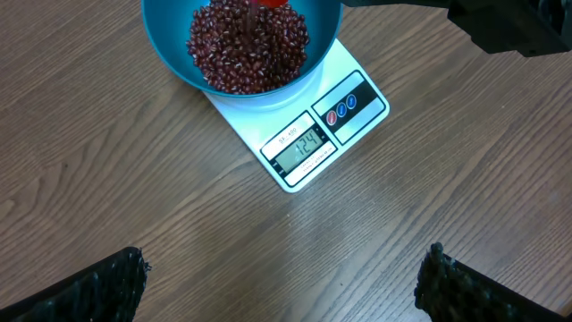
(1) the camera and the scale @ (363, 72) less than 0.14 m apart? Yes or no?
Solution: No
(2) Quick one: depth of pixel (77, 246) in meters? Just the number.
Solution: 0.317
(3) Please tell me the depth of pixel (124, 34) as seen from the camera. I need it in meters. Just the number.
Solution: 0.338
